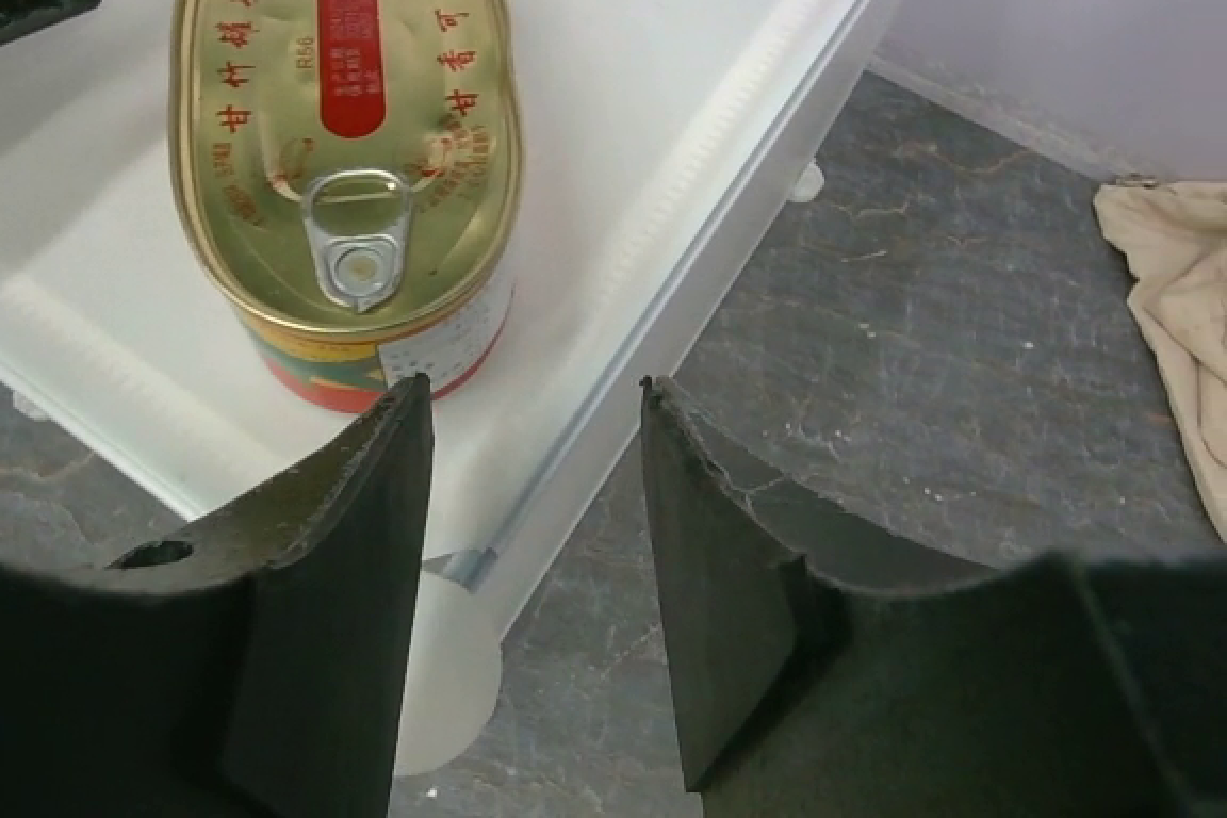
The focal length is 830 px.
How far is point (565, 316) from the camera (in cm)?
19.4
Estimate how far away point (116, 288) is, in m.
0.192
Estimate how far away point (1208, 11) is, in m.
0.497
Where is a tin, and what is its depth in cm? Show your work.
Position in the image: (348, 135)
Edges: (173, 116), (516, 116)
Size in pixels = 516 - 173 = 343 px
Real size ~ 6.0 cm
Depth = focal length * real size / size in pixels = 830 * 6.0 / 343 = 14.5 cm
